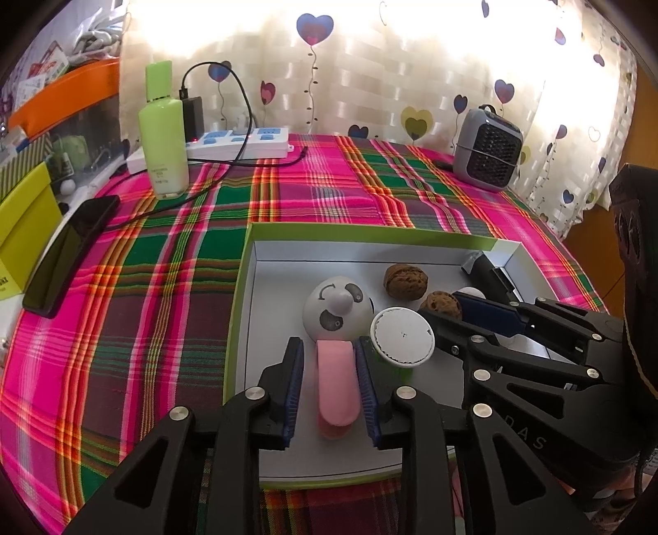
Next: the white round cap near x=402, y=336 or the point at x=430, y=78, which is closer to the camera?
the white round cap near x=402, y=336
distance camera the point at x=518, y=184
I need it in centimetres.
approx. 51.9 centimetres
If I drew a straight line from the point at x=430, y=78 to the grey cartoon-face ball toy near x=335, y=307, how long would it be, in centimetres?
approx. 51.1 centimetres
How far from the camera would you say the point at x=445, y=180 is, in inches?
approx. 13.4 inches
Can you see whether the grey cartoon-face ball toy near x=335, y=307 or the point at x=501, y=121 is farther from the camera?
the point at x=501, y=121
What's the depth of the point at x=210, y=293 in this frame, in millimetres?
approx. 156 millimetres
